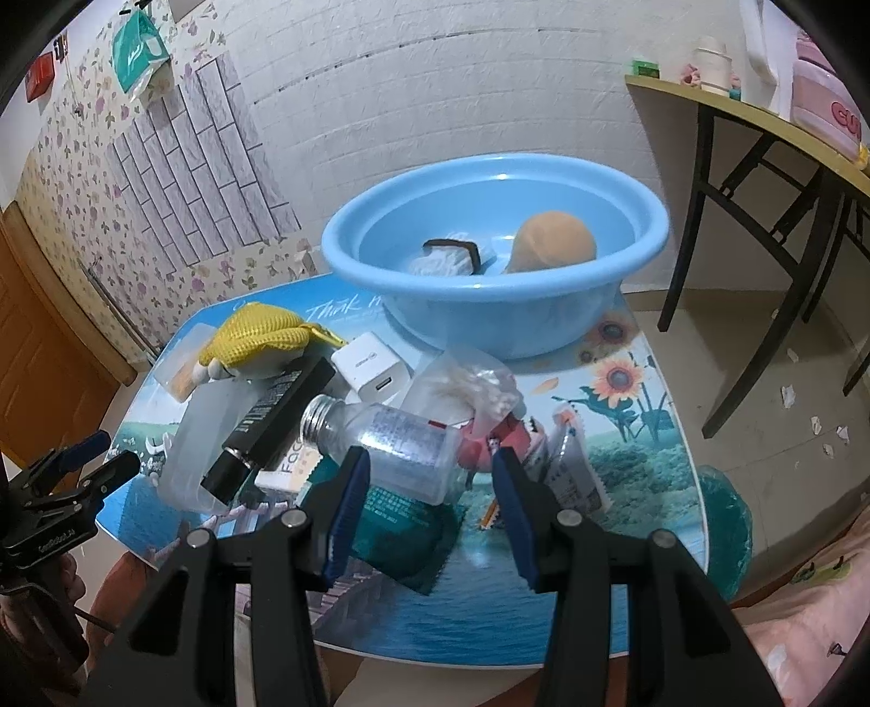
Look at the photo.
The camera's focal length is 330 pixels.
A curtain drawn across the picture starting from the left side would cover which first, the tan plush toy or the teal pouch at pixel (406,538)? the teal pouch
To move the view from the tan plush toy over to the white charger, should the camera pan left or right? left
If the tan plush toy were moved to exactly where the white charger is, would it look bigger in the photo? no
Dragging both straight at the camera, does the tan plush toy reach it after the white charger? no
